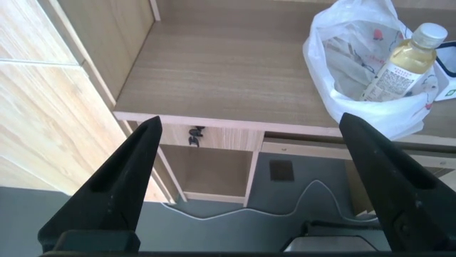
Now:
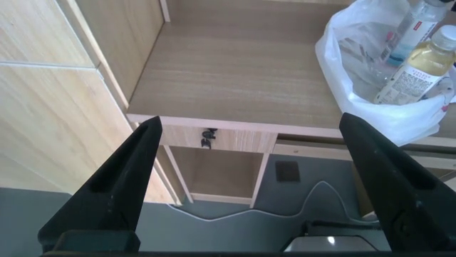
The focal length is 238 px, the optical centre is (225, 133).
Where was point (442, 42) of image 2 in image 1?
[422, 40]
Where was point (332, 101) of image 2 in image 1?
[318, 99]
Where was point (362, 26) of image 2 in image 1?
[349, 24]
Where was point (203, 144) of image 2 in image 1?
[191, 142]
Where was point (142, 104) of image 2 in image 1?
[130, 102]
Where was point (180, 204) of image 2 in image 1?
[174, 203]
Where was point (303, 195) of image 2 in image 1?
[297, 194]
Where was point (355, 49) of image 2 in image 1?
[344, 48]
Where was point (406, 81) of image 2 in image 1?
[389, 79]
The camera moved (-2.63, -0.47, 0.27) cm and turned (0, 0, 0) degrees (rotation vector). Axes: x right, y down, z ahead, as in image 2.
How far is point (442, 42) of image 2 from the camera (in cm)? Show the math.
Match in image 1: (422, 40)
Lens distortion: too large to triangulate
Estimated depth ≈ 32.9 cm
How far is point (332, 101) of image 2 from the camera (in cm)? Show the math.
Match in image 1: (318, 99)
Lens distortion: small
Corrected for the turn = (318, 99) rotated by (0, 0, 0) degrees = (318, 99)
Disparity in x = 318 - 332 = -14 px
Pixels from centre = 318 - 225 = 93 px
Depth = (focal length × move right - pixels from centre × move ahead) / disparity = (238 × (-2.63) - 93 × 0.27) / (-14) = (-625.94 - 25.11) / (-14) = -651.05 / (-14) = 46.5 cm
